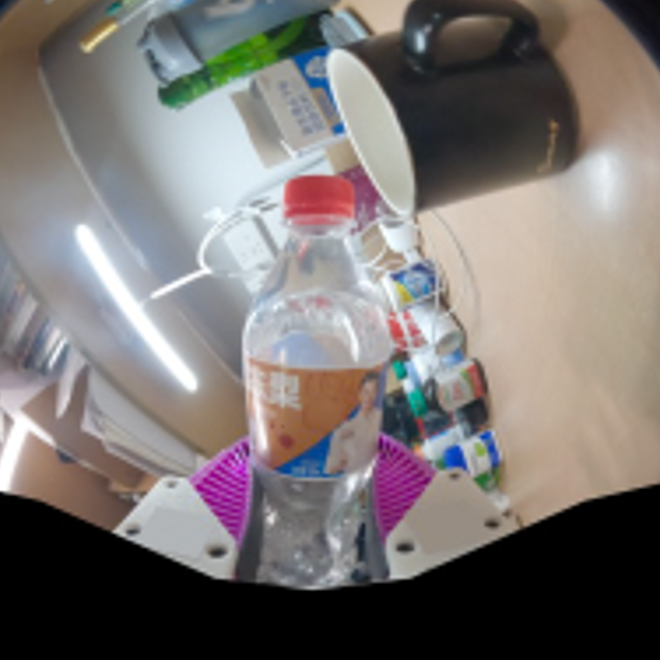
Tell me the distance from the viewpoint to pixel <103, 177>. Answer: 475 millimeters
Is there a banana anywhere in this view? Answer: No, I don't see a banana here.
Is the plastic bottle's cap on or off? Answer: The cap is screwed on the bottle.
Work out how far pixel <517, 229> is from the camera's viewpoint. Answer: 189 millimeters
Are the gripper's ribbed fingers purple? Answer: Yes, the ribbed fingers are purple.
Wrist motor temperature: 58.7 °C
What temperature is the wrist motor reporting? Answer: 58.7 °C
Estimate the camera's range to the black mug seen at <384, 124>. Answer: 127 millimeters
